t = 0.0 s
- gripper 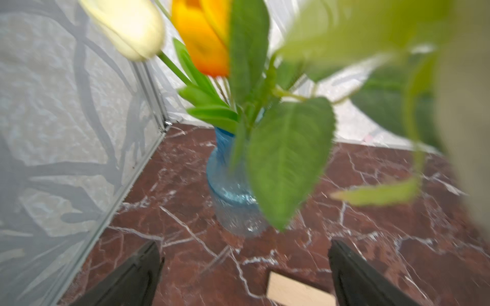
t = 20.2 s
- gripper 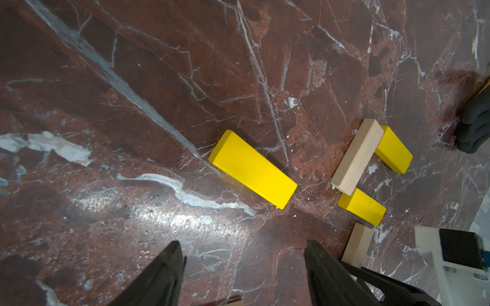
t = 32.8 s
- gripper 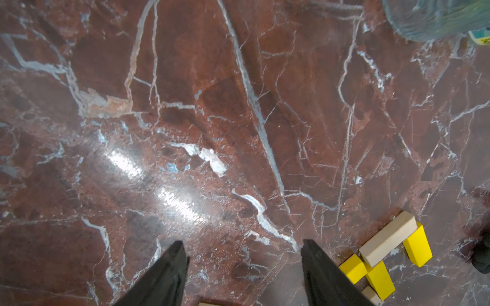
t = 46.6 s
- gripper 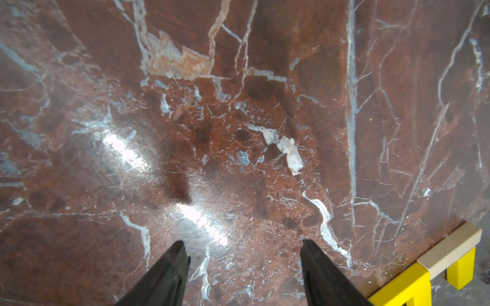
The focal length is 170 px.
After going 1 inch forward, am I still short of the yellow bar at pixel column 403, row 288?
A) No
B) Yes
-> B)
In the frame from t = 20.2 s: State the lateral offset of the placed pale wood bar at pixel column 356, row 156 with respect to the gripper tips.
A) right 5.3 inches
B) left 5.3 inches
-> A)
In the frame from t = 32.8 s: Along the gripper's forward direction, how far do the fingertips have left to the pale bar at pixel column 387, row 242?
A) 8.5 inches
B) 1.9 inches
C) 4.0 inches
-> C)
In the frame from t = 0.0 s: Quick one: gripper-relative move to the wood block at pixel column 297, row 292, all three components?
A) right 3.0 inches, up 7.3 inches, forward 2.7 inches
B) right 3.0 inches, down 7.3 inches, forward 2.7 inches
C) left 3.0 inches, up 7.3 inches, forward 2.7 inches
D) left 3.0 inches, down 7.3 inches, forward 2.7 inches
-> B)
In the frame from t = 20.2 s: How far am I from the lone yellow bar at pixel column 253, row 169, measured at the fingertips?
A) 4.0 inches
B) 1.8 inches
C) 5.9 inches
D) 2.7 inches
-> D)
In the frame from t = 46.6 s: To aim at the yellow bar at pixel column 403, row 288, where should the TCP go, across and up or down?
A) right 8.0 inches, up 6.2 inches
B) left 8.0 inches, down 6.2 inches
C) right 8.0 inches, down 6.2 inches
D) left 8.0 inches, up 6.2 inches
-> C)
